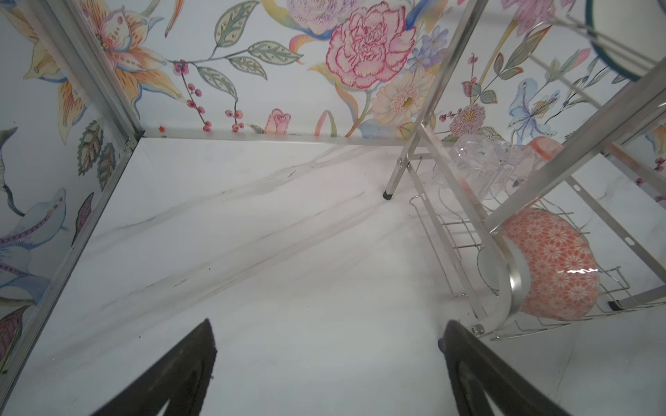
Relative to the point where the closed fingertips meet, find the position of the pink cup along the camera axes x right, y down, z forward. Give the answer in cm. (32.8, -12.8, 26.2)
